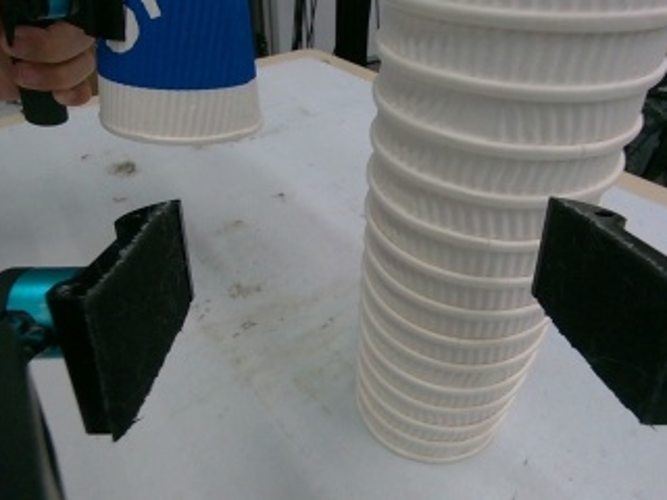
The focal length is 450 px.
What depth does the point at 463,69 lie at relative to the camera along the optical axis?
108 mm

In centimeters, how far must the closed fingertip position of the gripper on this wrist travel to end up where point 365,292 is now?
7.5

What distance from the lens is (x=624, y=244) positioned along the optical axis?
3.23 inches

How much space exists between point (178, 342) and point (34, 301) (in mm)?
200

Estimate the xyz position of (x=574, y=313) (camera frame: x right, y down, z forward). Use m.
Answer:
(0.051, 0.013, 0.095)

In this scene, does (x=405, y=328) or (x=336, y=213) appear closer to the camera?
(x=405, y=328)

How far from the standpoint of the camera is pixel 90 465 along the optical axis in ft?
0.687

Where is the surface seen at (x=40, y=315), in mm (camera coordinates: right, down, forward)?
(-49, 11, 75)

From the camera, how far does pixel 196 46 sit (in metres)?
0.186

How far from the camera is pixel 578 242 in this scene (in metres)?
0.094

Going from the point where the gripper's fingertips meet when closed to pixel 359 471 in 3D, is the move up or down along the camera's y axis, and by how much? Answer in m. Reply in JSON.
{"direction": "down", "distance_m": 0.097}

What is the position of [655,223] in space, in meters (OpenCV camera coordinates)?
(0.259, -0.021, 0.366)

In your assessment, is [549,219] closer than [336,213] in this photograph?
Yes

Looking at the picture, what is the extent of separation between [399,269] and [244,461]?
126mm

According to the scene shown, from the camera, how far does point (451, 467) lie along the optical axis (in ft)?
0.698

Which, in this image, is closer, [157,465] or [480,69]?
[480,69]

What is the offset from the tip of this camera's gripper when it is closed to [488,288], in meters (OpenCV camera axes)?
(0.041, 0.006, 0.029)

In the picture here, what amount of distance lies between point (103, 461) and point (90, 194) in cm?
25.0

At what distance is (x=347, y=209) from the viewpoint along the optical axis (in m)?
0.376

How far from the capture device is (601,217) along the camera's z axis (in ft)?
0.306

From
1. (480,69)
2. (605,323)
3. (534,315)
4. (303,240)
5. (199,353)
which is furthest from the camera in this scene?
(303,240)

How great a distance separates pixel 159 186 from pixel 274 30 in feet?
6.614

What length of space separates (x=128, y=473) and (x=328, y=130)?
38.0 centimetres

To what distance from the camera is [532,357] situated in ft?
0.615

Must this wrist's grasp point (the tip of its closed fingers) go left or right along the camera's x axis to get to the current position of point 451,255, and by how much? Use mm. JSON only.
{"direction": "right", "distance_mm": 29}

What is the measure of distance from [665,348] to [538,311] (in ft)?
0.278

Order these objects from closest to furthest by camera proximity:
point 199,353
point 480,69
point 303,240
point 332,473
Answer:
point 480,69, point 332,473, point 199,353, point 303,240
